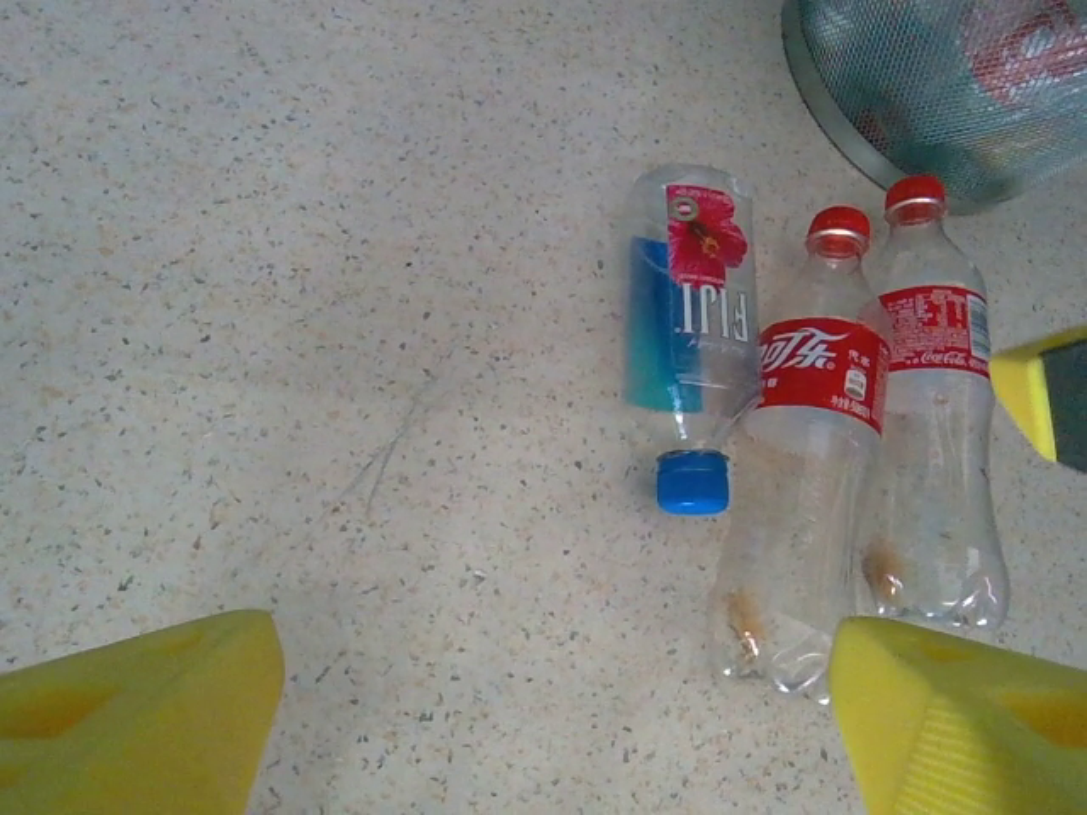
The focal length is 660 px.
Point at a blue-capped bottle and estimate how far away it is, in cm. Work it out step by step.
Pixel: (692, 321)
Edges: (689, 165), (693, 513)
Size in pixels = √((693 - 689)² + (513 - 165)²) = 348 px
Actual size ≈ 15.9 cm
Depth = focal length · actual size / size in pixels = 660 · 15.9 / 348 = 30.2 cm
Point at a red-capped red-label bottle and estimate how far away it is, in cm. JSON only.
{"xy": [824, 364], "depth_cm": 29.1}
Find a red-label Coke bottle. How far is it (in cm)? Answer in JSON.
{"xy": [805, 445], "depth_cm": 28.7}
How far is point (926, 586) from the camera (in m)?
0.293
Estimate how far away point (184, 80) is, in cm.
29.5
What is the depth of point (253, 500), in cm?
25.7
